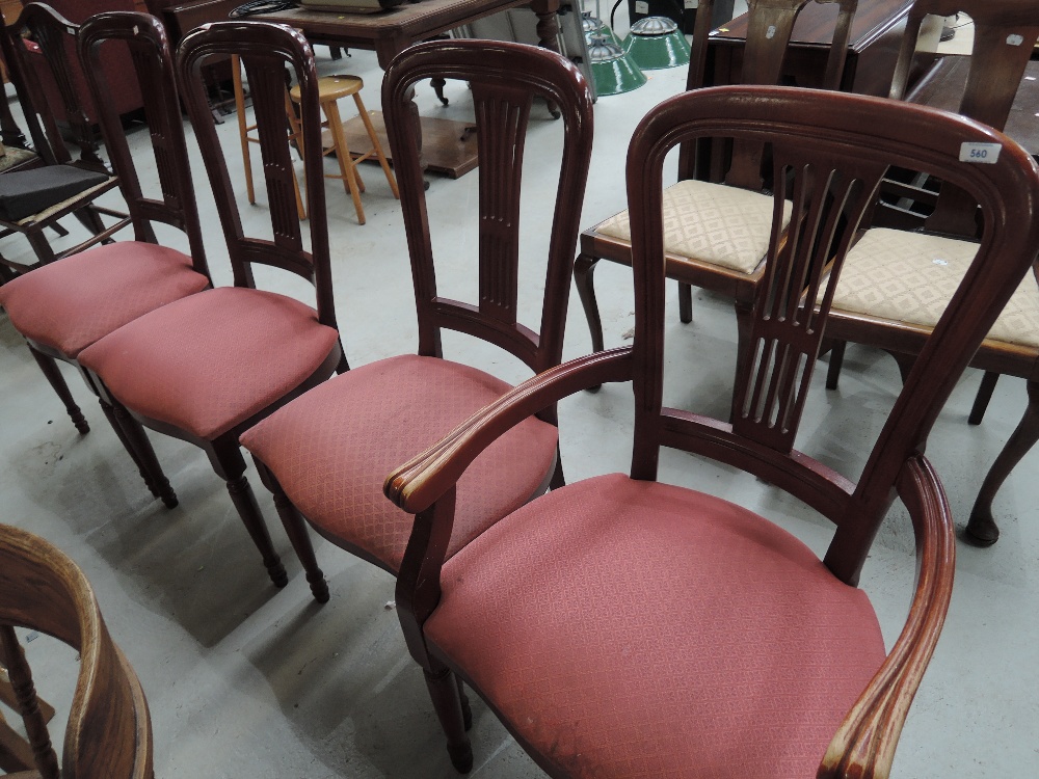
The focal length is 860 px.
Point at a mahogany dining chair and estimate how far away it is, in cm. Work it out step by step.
Location: (237, 321)
Edge pixels: (274, 26), (274, 583)
Span in pixels = 583 - 26 = 557 px
True span ≈ 98.1 cm
Distance = focal length * true span / span in pixels = 860 * 98.1 / 557 = 151.5 cm
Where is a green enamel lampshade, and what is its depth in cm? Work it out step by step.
Location: (657, 44)
Edge pixels: (628, 35), (688, 53)
Span in pixels = sqrt((688 - 628)^2 + (53 - 35)^2) = 63 px
True span ≈ 29.3 cm
Distance = focal length * true span / span in pixels = 860 * 29.3 / 63 = 400.0 cm
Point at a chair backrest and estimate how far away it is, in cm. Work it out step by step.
Location: (498, 187)
Edge pixels: (485, 41), (507, 349)
Span in pixels = sqrt((507 - 485)^2 + (349 - 41)^2) = 309 px
True span ≈ 45.9 cm
Distance = focal length * true span / span in pixels = 860 * 45.9 / 309 = 127.7 cm
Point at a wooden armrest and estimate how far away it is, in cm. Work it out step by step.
Location: (495, 424)
Edge pixels: (387, 497), (628, 347)
Span in pixels = sqrt((628 - 387)^2 + (497 - 347)^2) = 284 px
True span ≈ 34.0 cm
Distance = focal length * true span / span in pixels = 860 * 34.0 / 284 = 103.0 cm
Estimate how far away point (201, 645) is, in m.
1.544
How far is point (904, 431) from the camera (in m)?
0.973
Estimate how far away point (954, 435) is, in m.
1.775
